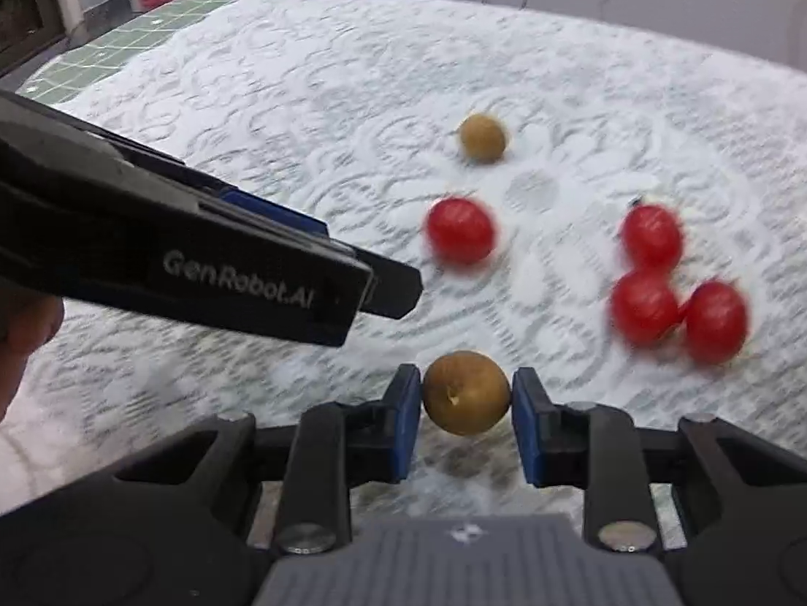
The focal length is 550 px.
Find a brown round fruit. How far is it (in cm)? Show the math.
Pixel: (467, 392)
Edge pixels: (466, 350), (466, 436)
Size in the image = 436 - 350 = 86 px
Actual size: about 2.4 cm
Depth = focal length * actual size / size in the image = 550 * 2.4 / 86 = 15.3 cm
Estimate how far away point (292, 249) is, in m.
0.10
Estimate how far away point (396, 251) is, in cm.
25.3
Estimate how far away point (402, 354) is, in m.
0.21
